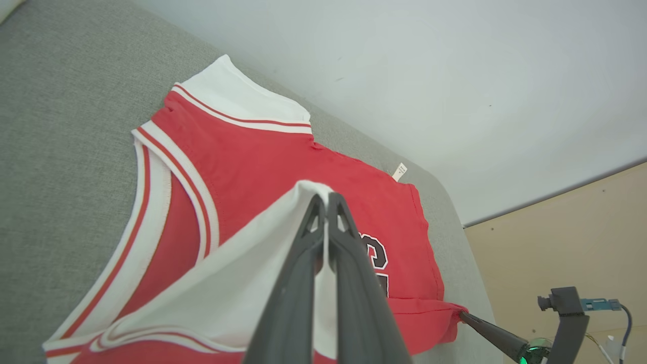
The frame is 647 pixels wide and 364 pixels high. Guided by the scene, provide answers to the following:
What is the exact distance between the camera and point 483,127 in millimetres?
688

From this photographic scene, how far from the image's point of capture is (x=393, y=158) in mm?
505

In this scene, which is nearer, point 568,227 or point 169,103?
point 169,103

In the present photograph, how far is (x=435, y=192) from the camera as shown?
0.584 m

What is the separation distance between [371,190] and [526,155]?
0.791 meters

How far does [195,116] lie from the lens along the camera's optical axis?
0.217 meters

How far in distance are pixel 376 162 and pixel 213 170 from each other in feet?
0.959

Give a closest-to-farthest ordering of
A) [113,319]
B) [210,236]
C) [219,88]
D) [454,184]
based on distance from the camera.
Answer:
[113,319]
[210,236]
[219,88]
[454,184]

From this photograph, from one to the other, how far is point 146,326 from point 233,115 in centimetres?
18.8

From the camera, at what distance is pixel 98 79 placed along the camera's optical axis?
184 mm

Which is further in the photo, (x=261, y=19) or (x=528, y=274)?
(x=528, y=274)

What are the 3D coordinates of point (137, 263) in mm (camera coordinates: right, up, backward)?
(-115, -56, -150)

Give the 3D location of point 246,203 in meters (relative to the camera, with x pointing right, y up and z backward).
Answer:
(-0.066, -0.026, -0.218)

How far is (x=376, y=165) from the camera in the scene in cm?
42.7

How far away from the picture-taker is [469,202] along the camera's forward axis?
1.115m

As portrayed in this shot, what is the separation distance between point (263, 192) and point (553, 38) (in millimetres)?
652

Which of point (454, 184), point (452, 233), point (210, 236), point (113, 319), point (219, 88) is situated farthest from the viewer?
point (454, 184)

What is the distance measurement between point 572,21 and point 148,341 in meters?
0.776

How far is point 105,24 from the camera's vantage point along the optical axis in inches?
8.36

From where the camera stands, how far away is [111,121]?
177 mm

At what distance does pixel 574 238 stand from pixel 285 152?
1.306m

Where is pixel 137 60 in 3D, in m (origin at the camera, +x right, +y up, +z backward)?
(-0.166, 0.103, -0.215)

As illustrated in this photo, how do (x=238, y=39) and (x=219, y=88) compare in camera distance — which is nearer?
(x=219, y=88)
